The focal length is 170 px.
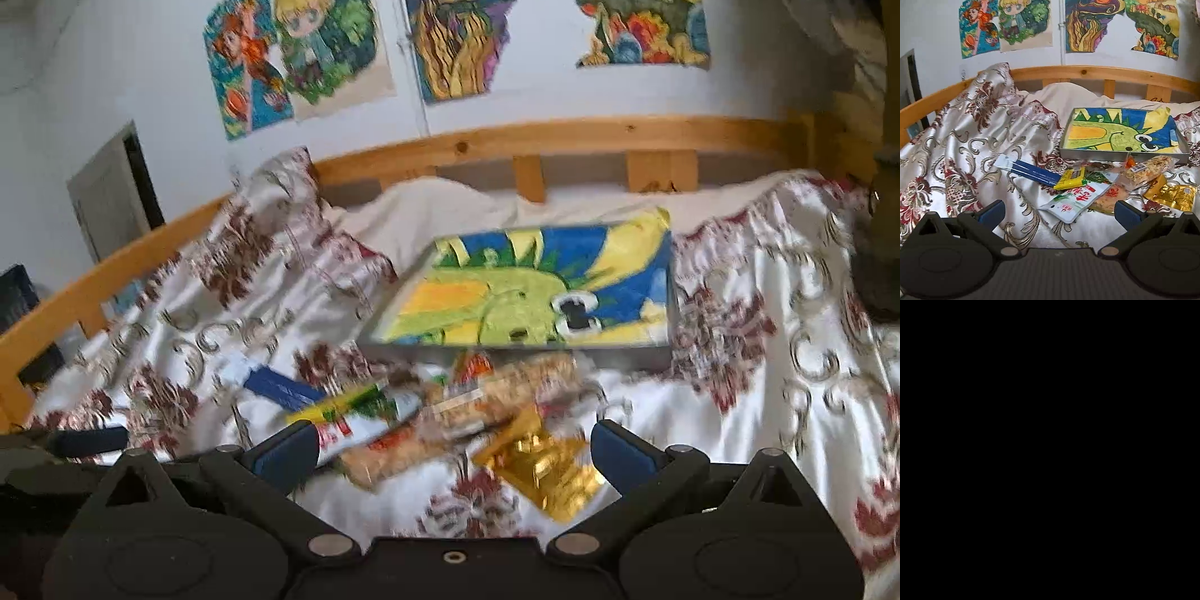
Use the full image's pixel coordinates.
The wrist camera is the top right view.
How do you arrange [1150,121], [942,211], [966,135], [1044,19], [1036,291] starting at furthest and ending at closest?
1. [1044,19]
2. [1150,121]
3. [966,135]
4. [942,211]
5. [1036,291]

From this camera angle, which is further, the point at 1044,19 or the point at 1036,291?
the point at 1044,19

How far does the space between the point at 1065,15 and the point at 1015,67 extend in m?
0.348

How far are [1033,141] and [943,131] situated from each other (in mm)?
255

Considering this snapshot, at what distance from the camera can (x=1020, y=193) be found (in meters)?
0.303

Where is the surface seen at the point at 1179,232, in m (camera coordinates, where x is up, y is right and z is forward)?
(-0.039, 0.063, 0.058)

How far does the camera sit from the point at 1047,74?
2.234ft

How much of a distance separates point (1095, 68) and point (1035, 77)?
0.844 feet

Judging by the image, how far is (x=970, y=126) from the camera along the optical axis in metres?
0.407

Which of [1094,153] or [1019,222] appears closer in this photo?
[1019,222]

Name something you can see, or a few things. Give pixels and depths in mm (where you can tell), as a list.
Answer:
- yellow pack [1070, 181]: 304 mm
- bedspread [955, 147]: 338 mm
- gold foil pack [1174, 196]: 254 mm
- shallow grey tray [1123, 156]
- blue pack [1032, 173]: 357 mm
- wooden bed rail [1104, 72]: 621 mm

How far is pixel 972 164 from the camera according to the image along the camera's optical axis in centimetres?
37.4

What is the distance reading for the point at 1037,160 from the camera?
16.44 inches

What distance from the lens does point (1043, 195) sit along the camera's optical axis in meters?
0.341

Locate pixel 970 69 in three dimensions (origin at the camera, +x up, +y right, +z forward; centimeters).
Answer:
(44.4, -43.7, 79.3)

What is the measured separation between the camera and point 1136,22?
51.6 cm

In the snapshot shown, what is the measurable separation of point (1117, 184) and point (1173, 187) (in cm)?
12.0

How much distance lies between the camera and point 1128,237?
0.212ft
